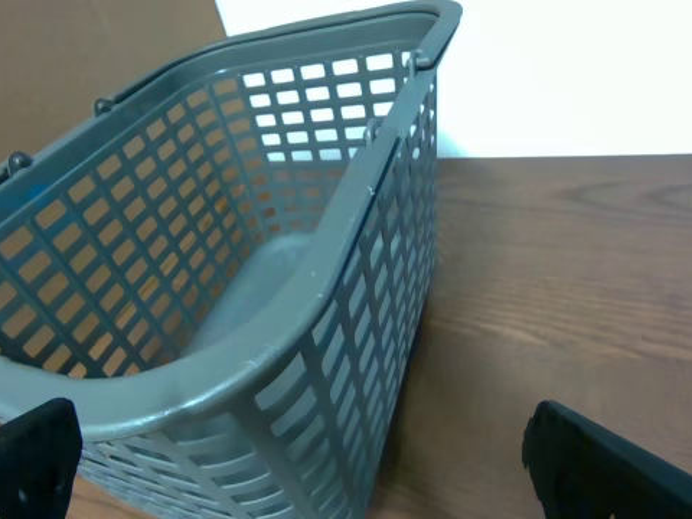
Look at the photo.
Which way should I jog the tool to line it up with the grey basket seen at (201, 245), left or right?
Left
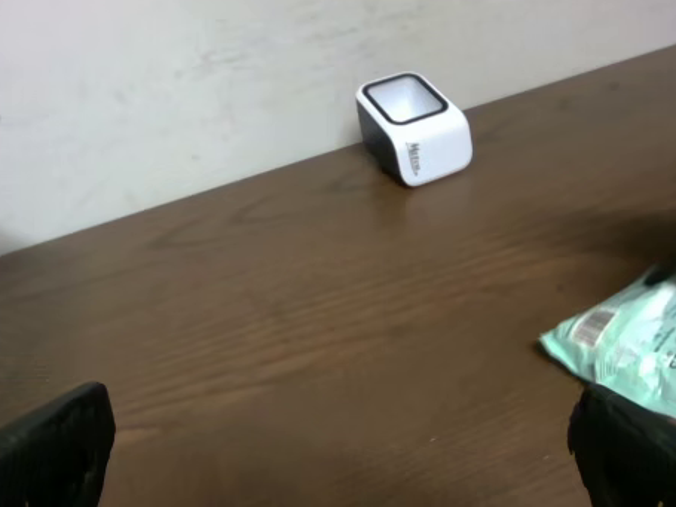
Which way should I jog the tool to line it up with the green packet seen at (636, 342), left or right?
Right
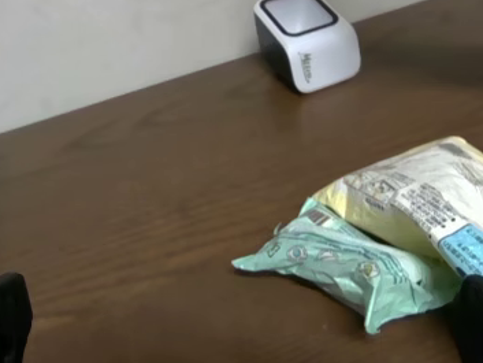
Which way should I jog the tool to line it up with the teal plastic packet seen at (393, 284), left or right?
Right
